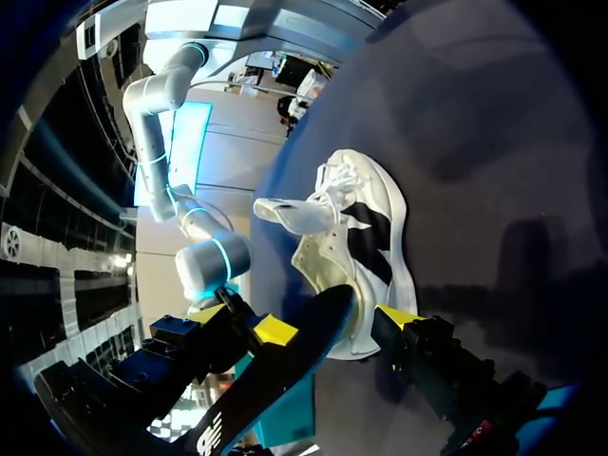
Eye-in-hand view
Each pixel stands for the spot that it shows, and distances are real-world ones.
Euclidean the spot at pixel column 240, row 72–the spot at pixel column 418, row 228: 342.0 cm
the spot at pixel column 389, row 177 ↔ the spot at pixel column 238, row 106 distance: 296.9 cm
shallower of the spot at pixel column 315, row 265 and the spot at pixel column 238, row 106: the spot at pixel column 315, row 265
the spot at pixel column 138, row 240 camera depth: 169.1 cm
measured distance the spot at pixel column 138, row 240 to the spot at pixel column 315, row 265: 235.1 cm
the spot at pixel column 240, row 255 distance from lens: 42.8 cm
